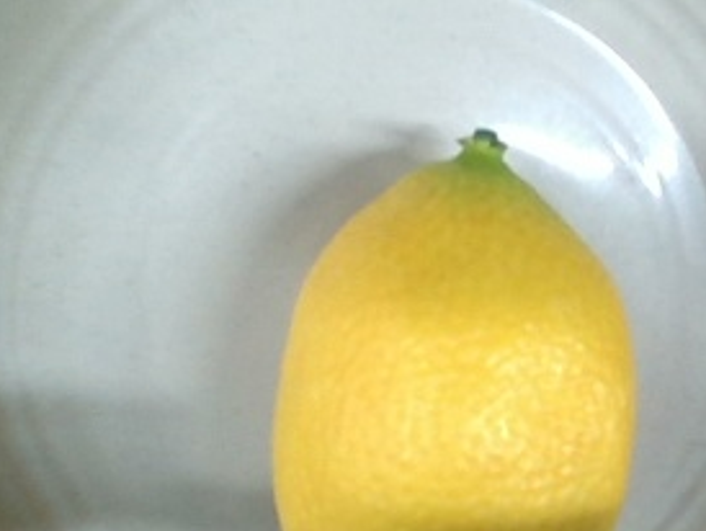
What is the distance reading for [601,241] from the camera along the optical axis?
0.206 meters

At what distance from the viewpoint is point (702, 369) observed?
0.211 m

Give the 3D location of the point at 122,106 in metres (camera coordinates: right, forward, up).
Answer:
(-0.041, 0.193, 0.029)

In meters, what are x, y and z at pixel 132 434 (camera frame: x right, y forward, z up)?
(-0.042, 0.207, -0.033)

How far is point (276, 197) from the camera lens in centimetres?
20.1

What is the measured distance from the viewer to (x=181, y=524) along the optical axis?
0.692 ft

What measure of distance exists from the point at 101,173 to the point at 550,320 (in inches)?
3.54

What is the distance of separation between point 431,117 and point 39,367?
0.290ft

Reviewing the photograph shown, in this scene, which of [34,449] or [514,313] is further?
[34,449]

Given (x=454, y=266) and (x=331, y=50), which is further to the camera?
(x=331, y=50)

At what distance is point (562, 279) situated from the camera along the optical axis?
0.530 ft

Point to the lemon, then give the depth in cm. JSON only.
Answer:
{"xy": [454, 400], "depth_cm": 15.5}

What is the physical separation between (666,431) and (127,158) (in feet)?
0.411

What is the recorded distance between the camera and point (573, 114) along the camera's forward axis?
0.655 feet

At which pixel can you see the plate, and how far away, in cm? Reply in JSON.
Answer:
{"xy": [83, 271], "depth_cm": 19.9}

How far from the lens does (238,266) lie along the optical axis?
0.203 meters

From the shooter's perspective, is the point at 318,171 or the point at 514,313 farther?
the point at 318,171

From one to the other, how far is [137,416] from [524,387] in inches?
3.37

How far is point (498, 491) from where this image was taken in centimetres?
15.5
